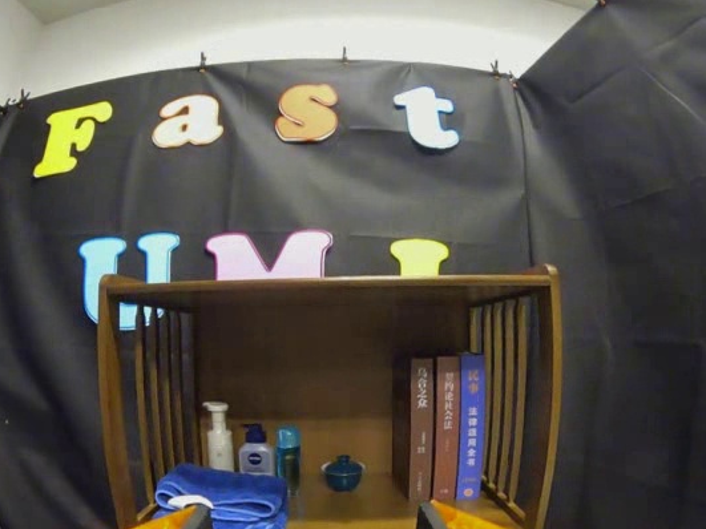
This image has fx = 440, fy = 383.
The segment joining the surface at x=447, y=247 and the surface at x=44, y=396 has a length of 129 cm.
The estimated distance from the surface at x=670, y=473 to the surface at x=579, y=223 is 79 cm.
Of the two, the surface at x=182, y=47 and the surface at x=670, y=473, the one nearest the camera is the surface at x=670, y=473.
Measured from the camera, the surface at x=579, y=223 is 113 cm away.
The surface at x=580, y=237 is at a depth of 112 cm.
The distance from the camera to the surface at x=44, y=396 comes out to 100 cm.
